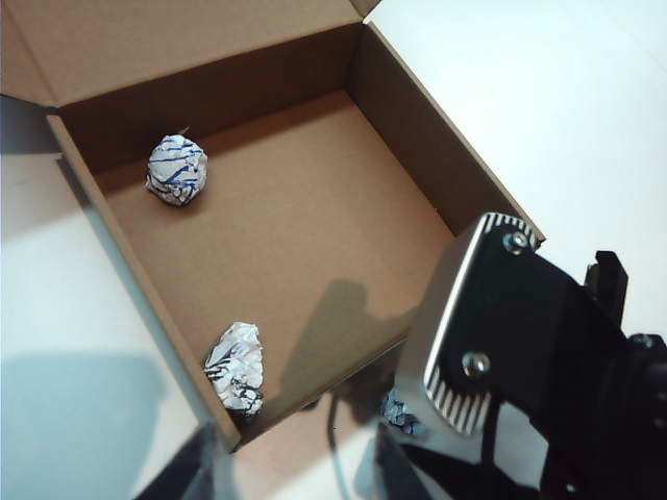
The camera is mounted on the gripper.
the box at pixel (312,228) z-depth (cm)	31.1
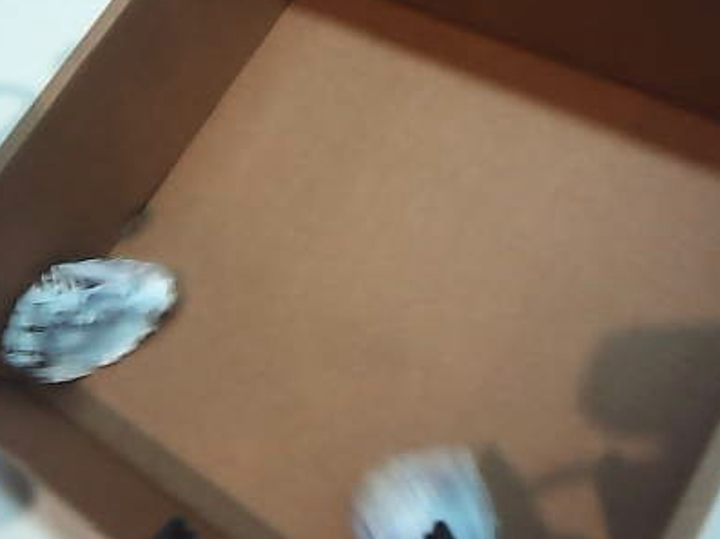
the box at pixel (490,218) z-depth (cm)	25.4
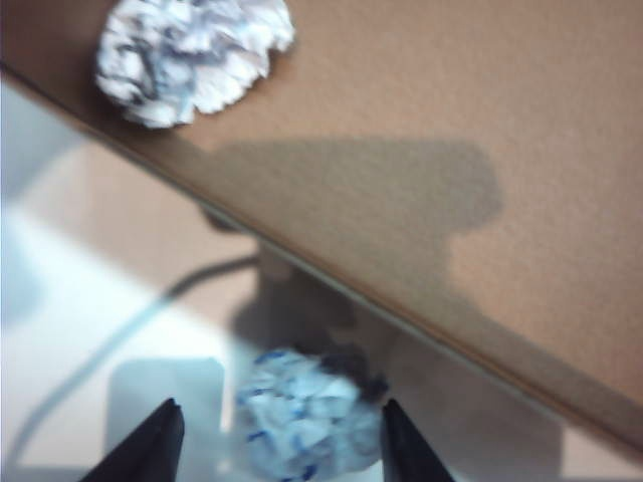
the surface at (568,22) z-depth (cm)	13.2
